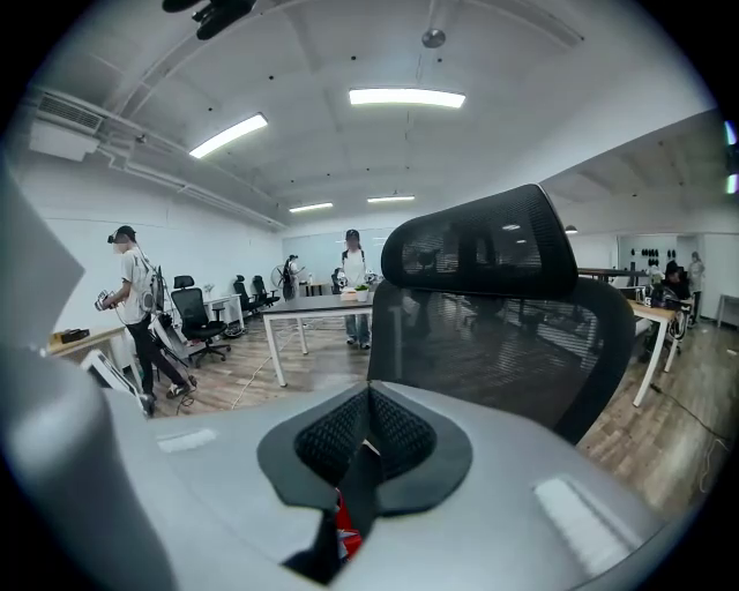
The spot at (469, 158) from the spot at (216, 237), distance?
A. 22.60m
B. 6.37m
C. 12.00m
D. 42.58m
B. 6.37m
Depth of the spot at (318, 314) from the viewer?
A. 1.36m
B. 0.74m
A. 1.36m
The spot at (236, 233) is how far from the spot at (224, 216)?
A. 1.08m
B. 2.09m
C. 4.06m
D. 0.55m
D. 0.55m
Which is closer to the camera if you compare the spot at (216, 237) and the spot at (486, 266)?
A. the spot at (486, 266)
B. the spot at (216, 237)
A. the spot at (486, 266)
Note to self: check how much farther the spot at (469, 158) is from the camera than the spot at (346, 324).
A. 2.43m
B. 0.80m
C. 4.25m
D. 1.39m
B. 0.80m
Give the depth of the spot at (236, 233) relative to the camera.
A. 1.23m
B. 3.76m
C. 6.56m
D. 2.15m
B. 3.76m
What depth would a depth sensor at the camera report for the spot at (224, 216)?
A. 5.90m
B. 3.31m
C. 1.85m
B. 3.31m
